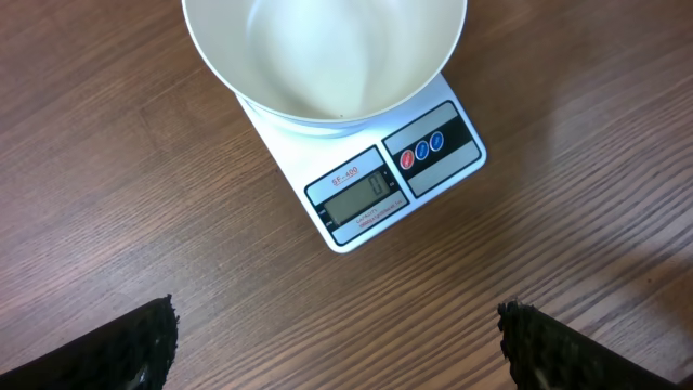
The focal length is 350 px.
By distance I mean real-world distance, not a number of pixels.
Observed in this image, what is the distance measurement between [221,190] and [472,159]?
0.210m

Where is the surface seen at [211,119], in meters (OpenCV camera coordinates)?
(-0.115, -0.065, 0.298)

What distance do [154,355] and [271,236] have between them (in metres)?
0.208

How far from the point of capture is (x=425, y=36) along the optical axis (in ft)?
0.791

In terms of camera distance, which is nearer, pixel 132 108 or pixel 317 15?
pixel 317 15

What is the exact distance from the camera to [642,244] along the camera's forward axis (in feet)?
1.015

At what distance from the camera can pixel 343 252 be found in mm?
295

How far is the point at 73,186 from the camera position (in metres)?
0.288

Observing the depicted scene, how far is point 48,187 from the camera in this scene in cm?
28.7

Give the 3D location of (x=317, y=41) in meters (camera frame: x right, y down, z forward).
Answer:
(-0.023, -0.118, 0.267)

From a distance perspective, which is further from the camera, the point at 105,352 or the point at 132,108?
the point at 132,108

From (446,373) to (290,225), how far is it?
0.180 meters

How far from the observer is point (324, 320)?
290 millimetres

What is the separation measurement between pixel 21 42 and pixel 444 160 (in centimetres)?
36.9

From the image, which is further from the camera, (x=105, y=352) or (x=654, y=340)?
(x=654, y=340)

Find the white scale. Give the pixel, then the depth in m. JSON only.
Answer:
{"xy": [395, 178], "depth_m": 0.283}

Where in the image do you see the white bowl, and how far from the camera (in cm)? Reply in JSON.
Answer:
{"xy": [324, 54], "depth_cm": 26.7}

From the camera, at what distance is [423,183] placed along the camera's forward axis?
285 millimetres

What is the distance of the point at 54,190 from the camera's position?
0.287 m
